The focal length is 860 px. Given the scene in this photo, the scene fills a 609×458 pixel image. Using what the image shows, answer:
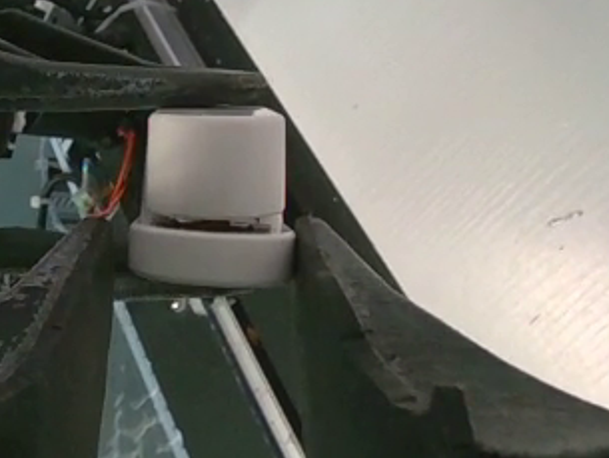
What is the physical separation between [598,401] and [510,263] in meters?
0.054

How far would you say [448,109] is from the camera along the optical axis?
0.344 meters

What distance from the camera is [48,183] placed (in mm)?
546

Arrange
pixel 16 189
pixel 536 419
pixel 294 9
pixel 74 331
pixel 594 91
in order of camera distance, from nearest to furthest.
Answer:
pixel 536 419 < pixel 74 331 < pixel 594 91 < pixel 294 9 < pixel 16 189

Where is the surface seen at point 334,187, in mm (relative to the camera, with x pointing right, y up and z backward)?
(12, 19, -387)

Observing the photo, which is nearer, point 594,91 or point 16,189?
point 594,91

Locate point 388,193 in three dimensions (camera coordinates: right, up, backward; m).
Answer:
(0.034, 0.016, -0.364)

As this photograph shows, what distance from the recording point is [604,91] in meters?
0.300

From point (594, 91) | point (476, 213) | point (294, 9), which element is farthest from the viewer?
point (294, 9)

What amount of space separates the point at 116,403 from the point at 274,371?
12.8 cm

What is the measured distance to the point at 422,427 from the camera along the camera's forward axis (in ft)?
0.228

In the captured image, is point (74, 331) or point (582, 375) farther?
point (582, 375)

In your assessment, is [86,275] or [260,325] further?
[260,325]

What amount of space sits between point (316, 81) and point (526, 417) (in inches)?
13.05

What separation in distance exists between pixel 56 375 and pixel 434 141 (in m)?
0.277

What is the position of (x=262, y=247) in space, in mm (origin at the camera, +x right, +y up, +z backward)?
(-7, -3, -134)

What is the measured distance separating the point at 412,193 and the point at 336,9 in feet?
0.308

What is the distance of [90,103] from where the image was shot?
15.0 centimetres

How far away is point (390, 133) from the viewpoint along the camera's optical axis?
36.4cm

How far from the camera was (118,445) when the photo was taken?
49.2cm

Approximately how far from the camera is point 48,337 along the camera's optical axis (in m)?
0.091

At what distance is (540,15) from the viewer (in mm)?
316
